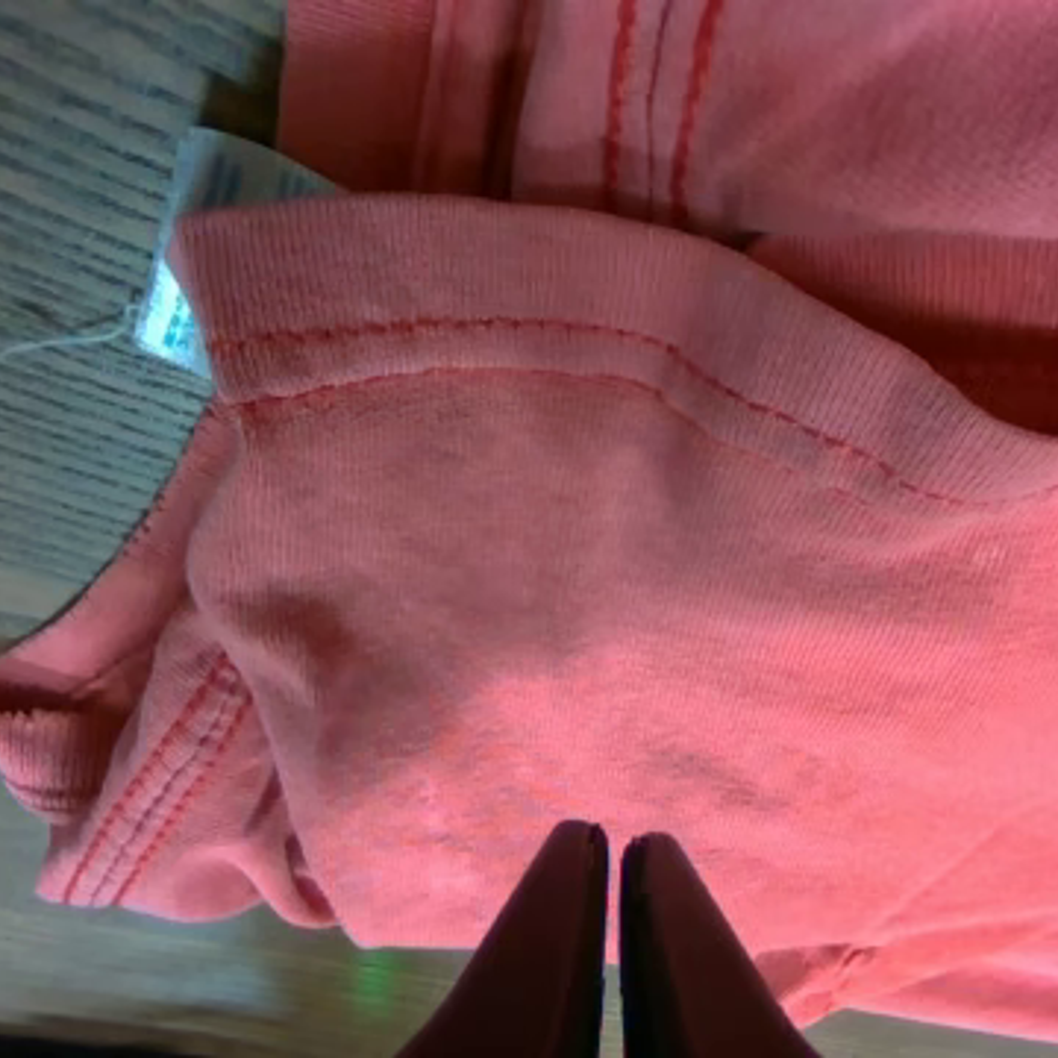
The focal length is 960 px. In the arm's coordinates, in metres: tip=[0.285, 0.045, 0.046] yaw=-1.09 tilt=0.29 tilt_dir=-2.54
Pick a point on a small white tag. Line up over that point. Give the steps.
Small white tag: pixel (227, 171)
Spot straight below the gripper: (601, 508)
Error right in the picture: about -0.039 m
Error up in the picture: about 0.051 m
Picture right, in the arm's axes = (cos(yaw), sin(yaw)) = (cos(-1.09), sin(-1.09)) = (0.462, -0.887)
Picture up, in the arm's axes = (-sin(yaw), cos(yaw)) = (0.887, 0.462)
Move = error right * picture right + error up * picture up = -0.039 * (0.462, -0.887) + 0.051 * (0.887, 0.462) = (0.027, 0.058) m
New position = tip + move = (0.285, 0.045) + (0.027, 0.058) = (0.312, 0.103) m
Length of the move = sqrt(0.027^2 + 0.058^2) = 0.064 m
Lined up already (within 0.02 m)? 0.064 >= 0.02, so no
